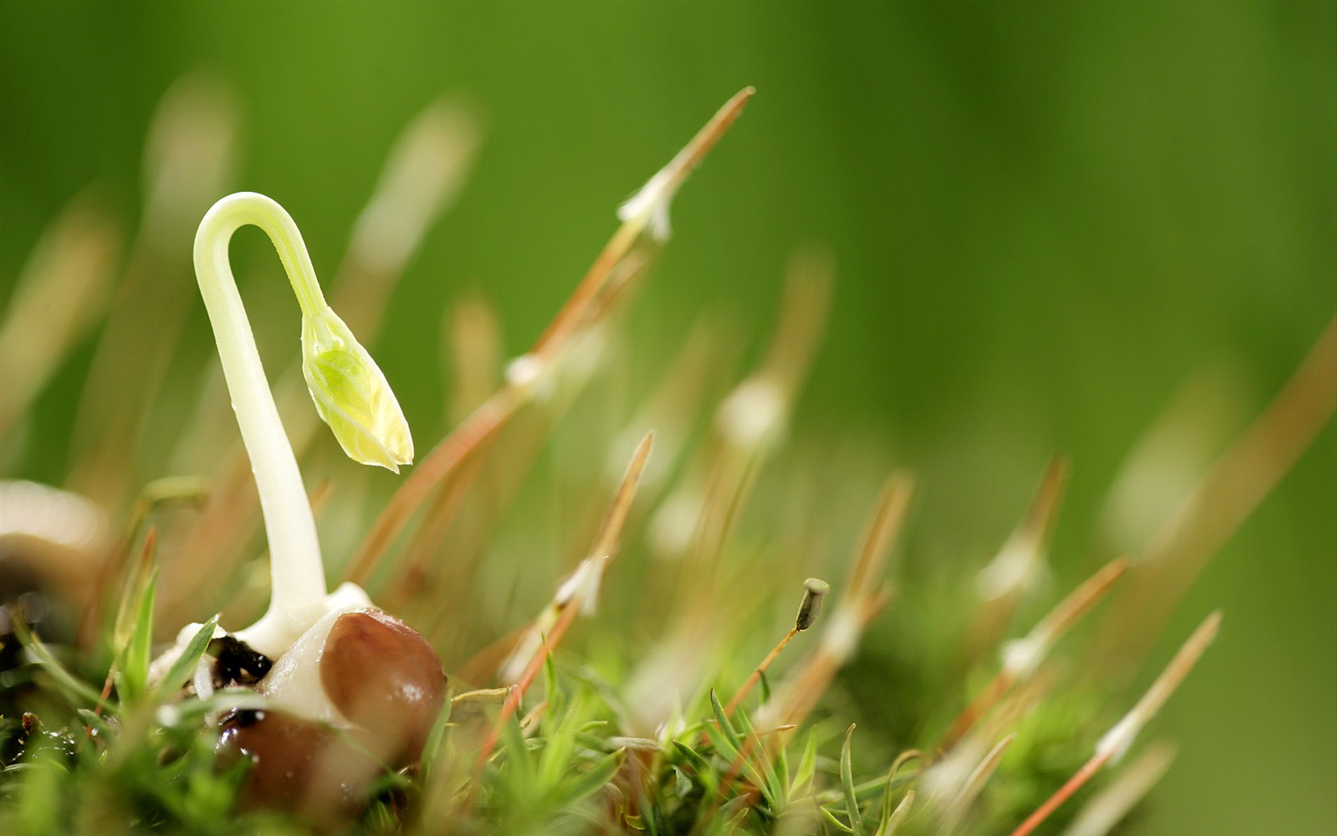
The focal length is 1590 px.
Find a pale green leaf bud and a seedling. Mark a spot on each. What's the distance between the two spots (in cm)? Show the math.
Pale green leaf bud: at (353, 393), depth: about 7.8 cm
Seedling: at (263, 428), depth: about 7.7 cm
Gap across the image: about 0.5 cm
Depth gap = 7.8 - 7.7 = 0.1 cm
Distance = sqrt(gap across the image^2 + depth gap^2) = sqrt(0.5^2 + 0.1^2) = 0.5 cm
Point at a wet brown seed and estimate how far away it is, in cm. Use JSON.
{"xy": [296, 764], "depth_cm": 6.9}
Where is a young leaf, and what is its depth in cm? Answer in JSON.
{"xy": [139, 643], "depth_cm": 7.2}
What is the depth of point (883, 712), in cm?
11.4
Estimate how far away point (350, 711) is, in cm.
7.0
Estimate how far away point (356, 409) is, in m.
0.078
